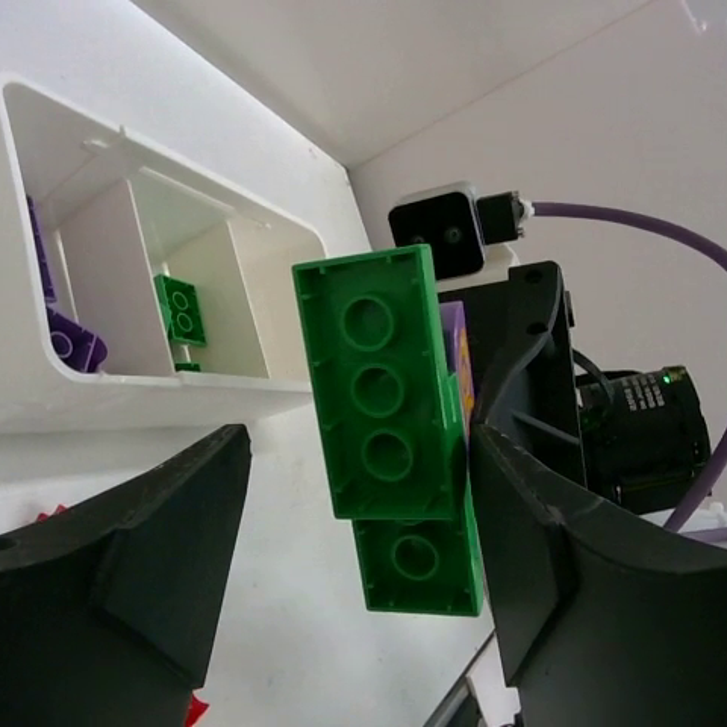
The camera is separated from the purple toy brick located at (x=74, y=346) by 30cm.
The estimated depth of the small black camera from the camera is 28cm.
